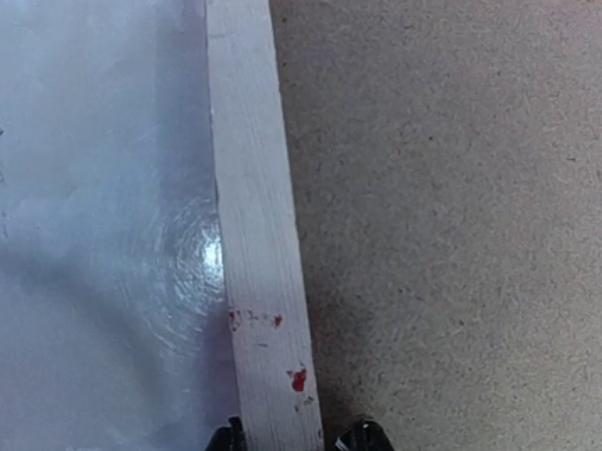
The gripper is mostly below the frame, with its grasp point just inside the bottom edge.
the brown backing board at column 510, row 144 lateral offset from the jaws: right by 0.058 m
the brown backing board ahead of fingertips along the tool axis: 0.054 m
